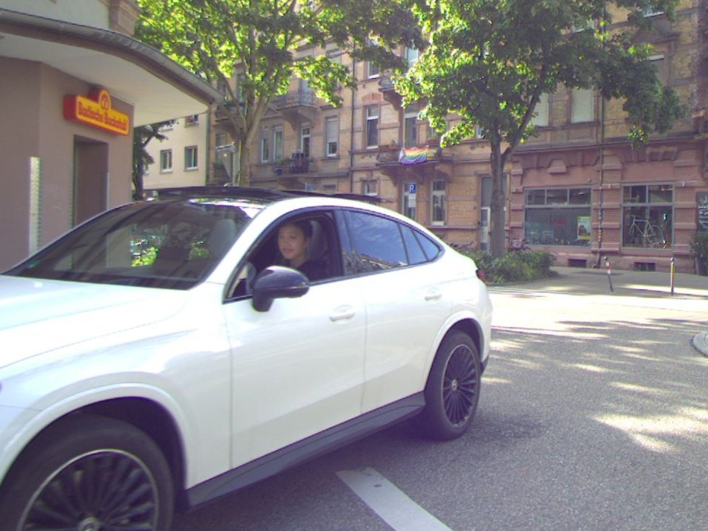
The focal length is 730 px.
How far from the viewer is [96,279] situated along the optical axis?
3.48 metres

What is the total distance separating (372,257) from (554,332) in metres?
6.23

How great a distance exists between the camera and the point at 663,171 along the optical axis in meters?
24.5

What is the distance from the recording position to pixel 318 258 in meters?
4.56

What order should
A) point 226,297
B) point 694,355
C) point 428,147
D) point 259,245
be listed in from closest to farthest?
point 226,297 < point 259,245 < point 694,355 < point 428,147

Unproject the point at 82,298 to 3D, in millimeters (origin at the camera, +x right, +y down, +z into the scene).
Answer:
(-1122, 126, 3184)

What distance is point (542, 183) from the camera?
93.4ft

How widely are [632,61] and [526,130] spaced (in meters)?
4.73

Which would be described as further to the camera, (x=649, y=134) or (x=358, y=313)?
(x=649, y=134)

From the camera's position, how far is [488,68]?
2164 centimetres

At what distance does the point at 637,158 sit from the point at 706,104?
316cm

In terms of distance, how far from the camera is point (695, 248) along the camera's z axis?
23447 millimetres

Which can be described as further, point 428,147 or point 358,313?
point 428,147

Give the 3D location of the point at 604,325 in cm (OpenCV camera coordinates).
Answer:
(369, 84, 1054)

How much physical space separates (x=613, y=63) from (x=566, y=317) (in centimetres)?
1232

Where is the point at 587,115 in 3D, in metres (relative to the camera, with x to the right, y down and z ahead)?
(8.88, -5.48, 26.98)

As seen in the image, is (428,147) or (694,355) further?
(428,147)

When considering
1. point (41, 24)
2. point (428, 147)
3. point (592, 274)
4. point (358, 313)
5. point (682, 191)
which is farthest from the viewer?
point (428, 147)

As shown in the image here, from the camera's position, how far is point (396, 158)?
3353 cm

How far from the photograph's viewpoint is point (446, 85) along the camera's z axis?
24.6 m

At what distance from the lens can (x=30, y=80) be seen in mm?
7947

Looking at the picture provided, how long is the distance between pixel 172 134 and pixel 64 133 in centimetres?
4474

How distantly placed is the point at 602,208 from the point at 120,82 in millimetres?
20937
